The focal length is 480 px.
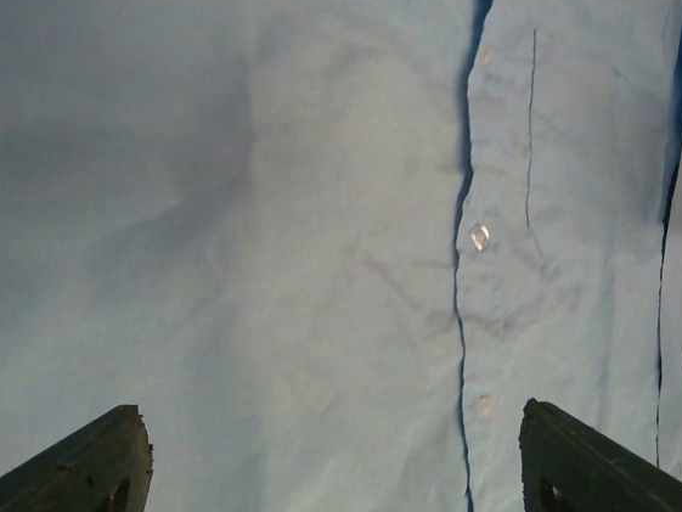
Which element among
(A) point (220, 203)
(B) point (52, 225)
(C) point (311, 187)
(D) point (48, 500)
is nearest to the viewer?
(D) point (48, 500)

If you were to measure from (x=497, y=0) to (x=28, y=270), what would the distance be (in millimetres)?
241

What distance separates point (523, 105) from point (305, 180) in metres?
0.148

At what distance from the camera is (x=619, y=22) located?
1.042 feet

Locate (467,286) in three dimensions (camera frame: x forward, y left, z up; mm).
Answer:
(232, -61, -15)

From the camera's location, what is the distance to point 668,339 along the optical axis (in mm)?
378

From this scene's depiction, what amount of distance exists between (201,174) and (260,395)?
0.078 metres

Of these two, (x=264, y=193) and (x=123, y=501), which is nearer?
(x=123, y=501)

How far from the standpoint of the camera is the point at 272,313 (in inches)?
6.55

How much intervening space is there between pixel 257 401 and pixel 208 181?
0.250ft

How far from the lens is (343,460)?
7.36 inches

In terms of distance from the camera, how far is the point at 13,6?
11.8 cm

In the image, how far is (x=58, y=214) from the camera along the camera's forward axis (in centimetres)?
12.5

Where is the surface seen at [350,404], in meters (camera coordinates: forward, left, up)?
(0.189, -0.004, -0.059)

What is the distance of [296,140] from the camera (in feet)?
0.561

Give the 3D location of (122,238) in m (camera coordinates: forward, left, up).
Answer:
(0.135, 0.063, 0.005)

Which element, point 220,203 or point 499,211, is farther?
point 499,211

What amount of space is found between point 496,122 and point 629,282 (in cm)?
17.8

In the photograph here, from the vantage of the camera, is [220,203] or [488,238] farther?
[488,238]

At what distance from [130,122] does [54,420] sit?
0.086 m

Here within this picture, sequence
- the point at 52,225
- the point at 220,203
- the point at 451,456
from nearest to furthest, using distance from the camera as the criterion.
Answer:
the point at 52,225
the point at 220,203
the point at 451,456

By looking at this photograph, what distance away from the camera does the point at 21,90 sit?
119mm

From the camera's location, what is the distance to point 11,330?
12.0cm
